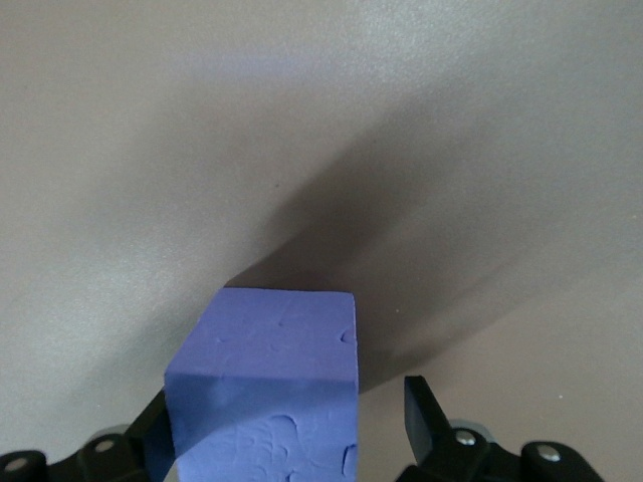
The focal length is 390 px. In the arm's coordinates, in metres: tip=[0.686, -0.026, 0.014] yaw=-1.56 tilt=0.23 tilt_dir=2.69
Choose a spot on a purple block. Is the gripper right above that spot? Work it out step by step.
Purple block: at (269, 396)
Where the gripper would land: (298, 384)
Gap right in the image ≈ -0.003 m
Gap up in the image ≈ 0.026 m (measured in the arm's xy plane; from this camera angle, the point appears below the landing spot)
Image right, in the arm's axes = (cos(yaw), sin(yaw)) = (cos(-1.56), sin(-1.56)) = (0.011, -1.000)
Image up, in the arm's axes = (-sin(yaw), cos(yaw)) = (1.000, 0.011)
Move = gap right × image right + gap up × image up = -0.003 × (0.011, -1.000) + 0.026 × (1.000, 0.011) = (0.026, 0.003) m
New position = tip + move = (0.686, -0.026) + (0.026, 0.003) = (0.712, -0.023) m
Length of the move = √(0.026² + 0.003²) = 0.026 m
Lined up (within 0.02 m)? 0.026 ≥ 0.02, so no
